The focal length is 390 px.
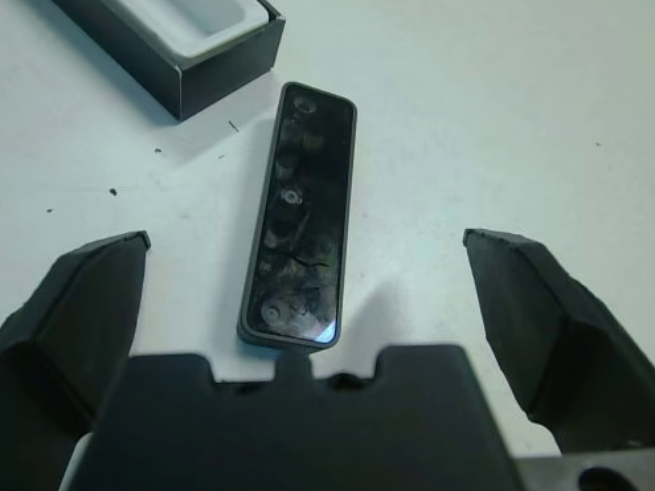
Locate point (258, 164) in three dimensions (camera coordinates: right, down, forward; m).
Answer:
(-0.024, -0.029, 0.139)

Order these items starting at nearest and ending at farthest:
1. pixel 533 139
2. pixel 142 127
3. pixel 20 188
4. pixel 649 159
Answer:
pixel 20 188 < pixel 142 127 < pixel 533 139 < pixel 649 159

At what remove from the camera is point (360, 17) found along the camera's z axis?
192 mm

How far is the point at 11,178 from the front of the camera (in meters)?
0.11

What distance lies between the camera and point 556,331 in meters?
0.08

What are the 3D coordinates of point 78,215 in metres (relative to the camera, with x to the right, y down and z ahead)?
(-0.073, -0.009, 0.111)

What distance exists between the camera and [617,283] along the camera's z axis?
0.18 meters

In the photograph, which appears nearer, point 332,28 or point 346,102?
point 346,102

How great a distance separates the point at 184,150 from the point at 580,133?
20.0 centimetres

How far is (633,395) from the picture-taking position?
66mm

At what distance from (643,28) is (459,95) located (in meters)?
0.21

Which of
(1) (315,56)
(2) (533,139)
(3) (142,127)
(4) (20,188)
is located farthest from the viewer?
(2) (533,139)

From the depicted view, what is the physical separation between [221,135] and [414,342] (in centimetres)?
9.8

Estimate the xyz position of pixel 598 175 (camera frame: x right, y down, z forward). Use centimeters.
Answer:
(13.6, -3.5, 20.6)

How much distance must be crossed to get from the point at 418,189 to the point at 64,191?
0.408ft

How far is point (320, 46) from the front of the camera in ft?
0.57

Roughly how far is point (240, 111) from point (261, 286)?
7.2 centimetres

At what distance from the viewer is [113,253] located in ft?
0.30

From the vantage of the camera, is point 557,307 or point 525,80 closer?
point 557,307

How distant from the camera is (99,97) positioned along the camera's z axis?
128mm

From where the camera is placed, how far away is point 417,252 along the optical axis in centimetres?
14.8

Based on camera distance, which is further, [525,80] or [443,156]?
[525,80]

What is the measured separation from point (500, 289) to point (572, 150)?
146 mm
